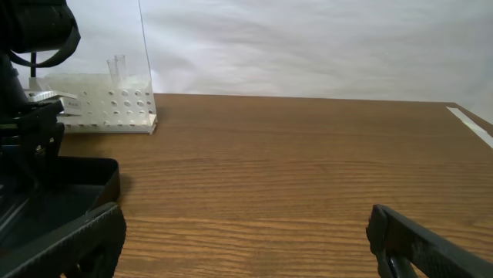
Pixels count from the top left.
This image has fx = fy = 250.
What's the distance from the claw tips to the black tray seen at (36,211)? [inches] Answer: About 12.9 in.
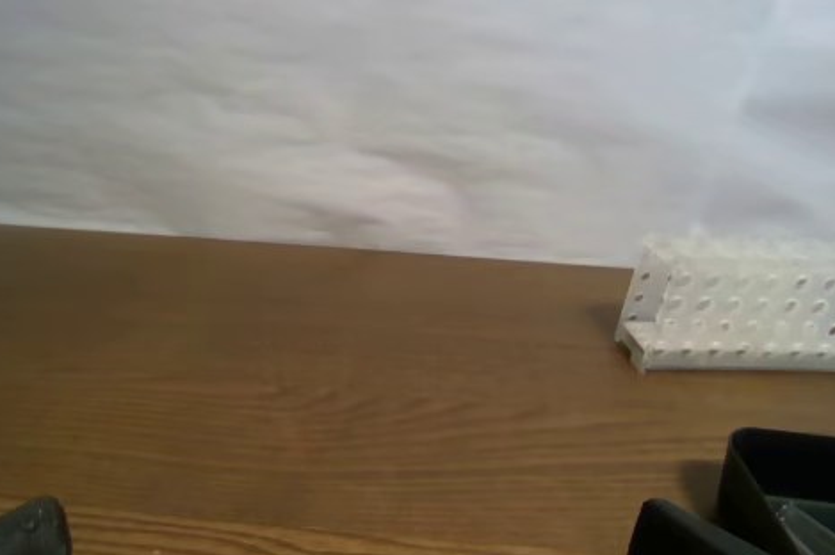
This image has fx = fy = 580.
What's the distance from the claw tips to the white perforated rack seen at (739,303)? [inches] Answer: About 17.3 in.
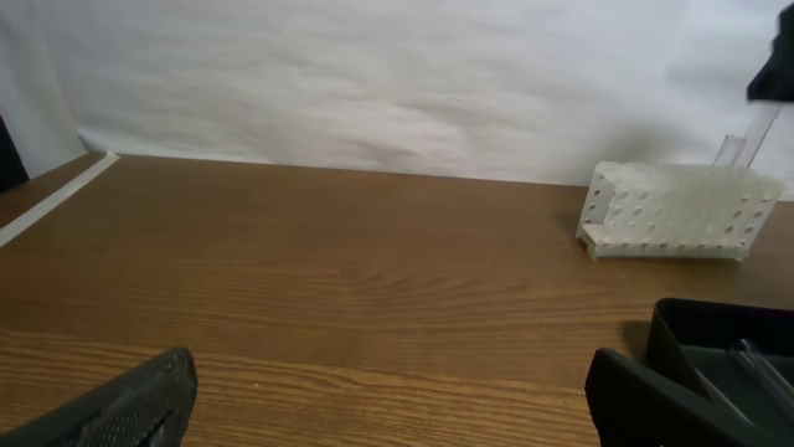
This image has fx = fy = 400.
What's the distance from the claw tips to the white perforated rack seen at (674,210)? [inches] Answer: About 17.6 in.
